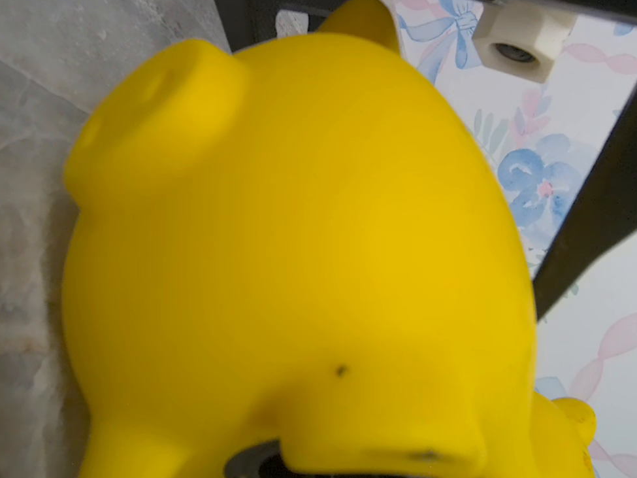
Which of the two, pixel (x=5, y=2) or pixel (x=400, y=450), is further from the camera? pixel (x=5, y=2)
Estimate the distance from the camera to pixel (x=360, y=357). Use centimeters. 7.1
Find the depth of pixel (x=521, y=324). Use centimeters. 8.6
What's the depth to pixel (x=24, y=401) (centimeters)? 9.8
